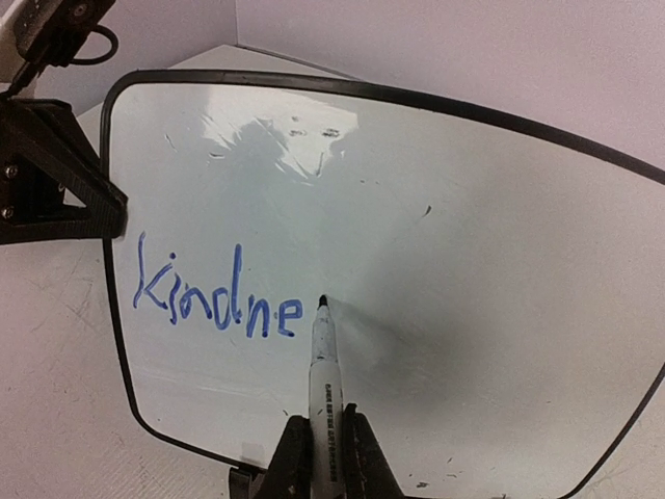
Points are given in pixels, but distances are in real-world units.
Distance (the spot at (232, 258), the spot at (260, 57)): 0.619 meters
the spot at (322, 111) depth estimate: 0.114 meters
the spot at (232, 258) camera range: 0.139 meters
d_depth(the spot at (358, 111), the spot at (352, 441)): 0.037 meters
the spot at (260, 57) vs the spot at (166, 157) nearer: the spot at (166, 157)
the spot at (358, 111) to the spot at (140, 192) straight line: 0.093 meters
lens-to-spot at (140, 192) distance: 0.135 meters
